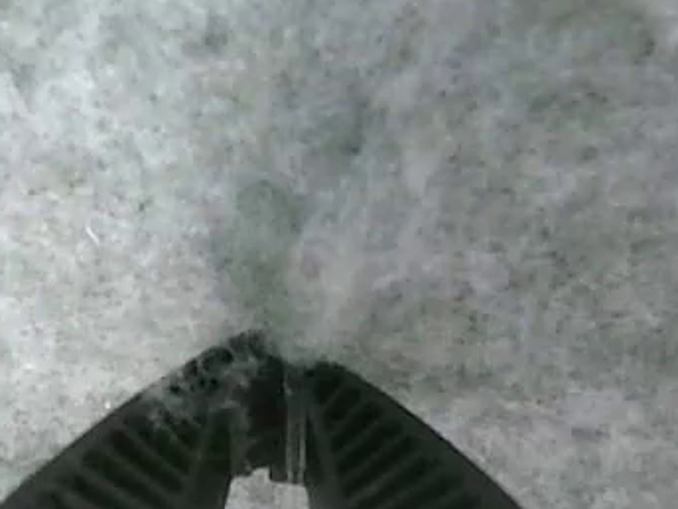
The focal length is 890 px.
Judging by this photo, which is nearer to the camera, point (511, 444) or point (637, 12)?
point (637, 12)

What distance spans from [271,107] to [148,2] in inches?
0.72

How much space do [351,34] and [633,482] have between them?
7.2 centimetres

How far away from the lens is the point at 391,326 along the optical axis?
114mm

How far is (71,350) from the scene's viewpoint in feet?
0.392

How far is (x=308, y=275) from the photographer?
107mm

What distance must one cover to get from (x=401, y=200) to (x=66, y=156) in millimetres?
41

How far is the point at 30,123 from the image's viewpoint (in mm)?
107

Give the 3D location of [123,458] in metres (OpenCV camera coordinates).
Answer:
(-0.024, 0.023, 0.102)

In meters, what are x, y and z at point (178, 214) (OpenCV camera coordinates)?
(-0.020, -0.005, 0.111)

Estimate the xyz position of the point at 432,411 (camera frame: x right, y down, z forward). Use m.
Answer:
(0.013, 0.021, 0.120)

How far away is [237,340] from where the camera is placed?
0.117 metres

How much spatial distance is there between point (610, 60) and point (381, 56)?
26 millimetres

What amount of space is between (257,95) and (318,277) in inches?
0.90

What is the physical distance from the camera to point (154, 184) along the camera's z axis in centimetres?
11.0

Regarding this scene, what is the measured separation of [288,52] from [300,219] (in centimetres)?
2.1

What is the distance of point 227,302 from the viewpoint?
0.381 ft

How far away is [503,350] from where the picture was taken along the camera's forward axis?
0.382 ft

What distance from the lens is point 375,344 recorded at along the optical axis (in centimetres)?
11.6
